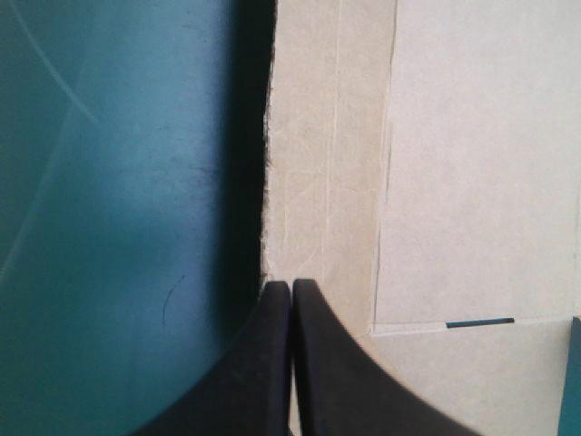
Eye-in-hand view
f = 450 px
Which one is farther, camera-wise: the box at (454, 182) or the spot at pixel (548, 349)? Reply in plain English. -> In this photo, of the box at (454, 182) and the spot at pixel (548, 349), the more distant one is the spot at pixel (548, 349).
